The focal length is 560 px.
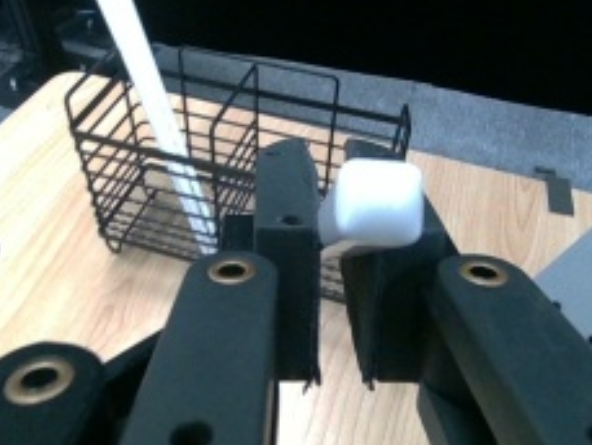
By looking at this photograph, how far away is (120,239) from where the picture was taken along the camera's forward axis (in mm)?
438

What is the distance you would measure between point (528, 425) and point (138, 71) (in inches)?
14.38

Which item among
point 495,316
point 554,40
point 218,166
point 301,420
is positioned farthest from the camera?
point 554,40

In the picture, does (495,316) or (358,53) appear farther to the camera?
(358,53)

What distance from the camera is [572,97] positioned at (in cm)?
128.1

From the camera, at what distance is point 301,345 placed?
0.09 metres

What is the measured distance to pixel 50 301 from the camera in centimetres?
41.0

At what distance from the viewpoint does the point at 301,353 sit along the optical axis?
0.290 ft

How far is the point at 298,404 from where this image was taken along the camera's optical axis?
36.5 cm

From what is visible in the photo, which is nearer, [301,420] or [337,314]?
[301,420]

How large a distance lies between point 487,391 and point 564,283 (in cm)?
23.8

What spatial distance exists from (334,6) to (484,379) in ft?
4.29

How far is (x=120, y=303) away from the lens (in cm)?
41.0

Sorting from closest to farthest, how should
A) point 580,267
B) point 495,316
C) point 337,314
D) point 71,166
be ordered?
point 495,316 < point 580,267 < point 337,314 < point 71,166

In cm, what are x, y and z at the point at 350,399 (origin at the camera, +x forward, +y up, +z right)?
(36.8, -11.4, 3.5)

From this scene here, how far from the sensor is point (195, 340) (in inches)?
2.50

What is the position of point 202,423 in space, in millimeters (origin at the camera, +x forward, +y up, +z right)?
(53, -18, -9)

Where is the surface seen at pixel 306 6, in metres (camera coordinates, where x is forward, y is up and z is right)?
(1.284, 0.503, 0.023)

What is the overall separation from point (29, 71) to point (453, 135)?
49.15 inches

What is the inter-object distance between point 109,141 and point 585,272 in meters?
0.27

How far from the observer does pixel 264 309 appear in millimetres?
70

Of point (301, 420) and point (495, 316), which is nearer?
point (495, 316)

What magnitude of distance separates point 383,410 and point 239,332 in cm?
32.4
